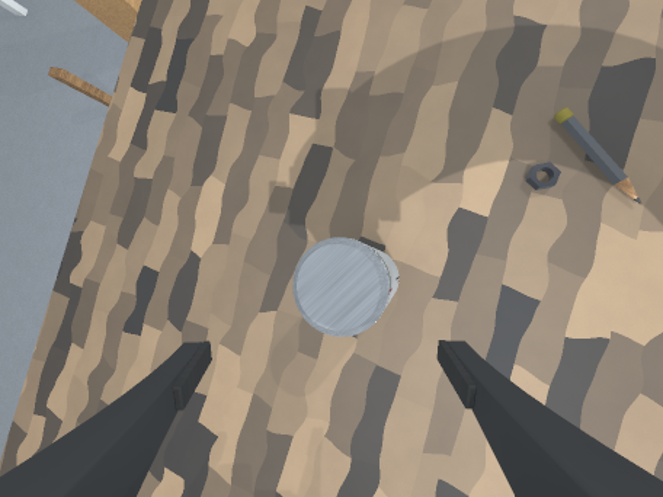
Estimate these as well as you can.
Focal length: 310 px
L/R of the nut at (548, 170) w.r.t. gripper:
Right.
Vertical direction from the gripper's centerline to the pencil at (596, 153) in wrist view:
Up.
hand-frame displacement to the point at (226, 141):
Left 0.111 m, then up 0.083 m, then forward 0.275 m.
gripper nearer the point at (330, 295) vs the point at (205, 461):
The point at (330, 295).
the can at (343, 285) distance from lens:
0.159 m.
